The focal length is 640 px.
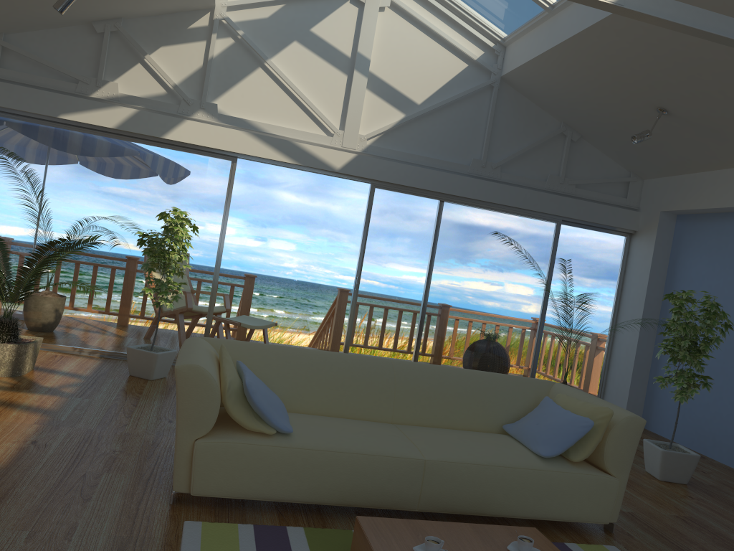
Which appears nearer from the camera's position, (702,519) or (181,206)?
(702,519)

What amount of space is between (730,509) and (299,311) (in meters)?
9.30

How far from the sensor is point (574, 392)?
12.6 ft

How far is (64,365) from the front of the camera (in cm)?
512

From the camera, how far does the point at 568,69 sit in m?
5.54

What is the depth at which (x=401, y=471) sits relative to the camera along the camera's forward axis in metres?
3.02

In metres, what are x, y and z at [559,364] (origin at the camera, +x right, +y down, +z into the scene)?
(2.05, 0.95, 6.75)

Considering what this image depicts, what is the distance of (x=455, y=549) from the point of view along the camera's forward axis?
2376mm

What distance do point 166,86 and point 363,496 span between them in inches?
166

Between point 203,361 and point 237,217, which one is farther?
point 237,217

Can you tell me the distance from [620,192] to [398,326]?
2.81 m

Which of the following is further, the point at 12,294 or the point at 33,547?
the point at 12,294

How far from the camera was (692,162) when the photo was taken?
19.3 feet

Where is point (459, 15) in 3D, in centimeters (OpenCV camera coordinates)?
(91, -255, 623)

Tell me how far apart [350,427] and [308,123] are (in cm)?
351

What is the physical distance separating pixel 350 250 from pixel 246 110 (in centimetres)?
699

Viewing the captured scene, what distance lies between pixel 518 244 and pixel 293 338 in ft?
23.1

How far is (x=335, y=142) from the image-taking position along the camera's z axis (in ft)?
19.7

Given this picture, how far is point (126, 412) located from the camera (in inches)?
162

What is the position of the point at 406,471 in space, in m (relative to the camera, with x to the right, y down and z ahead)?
(0.19, 0.93, 3.03)

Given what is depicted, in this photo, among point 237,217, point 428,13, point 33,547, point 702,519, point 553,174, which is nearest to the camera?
point 33,547

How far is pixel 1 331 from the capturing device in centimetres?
454

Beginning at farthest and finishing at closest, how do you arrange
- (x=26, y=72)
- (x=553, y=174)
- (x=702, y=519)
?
1. (x=553, y=174)
2. (x=26, y=72)
3. (x=702, y=519)
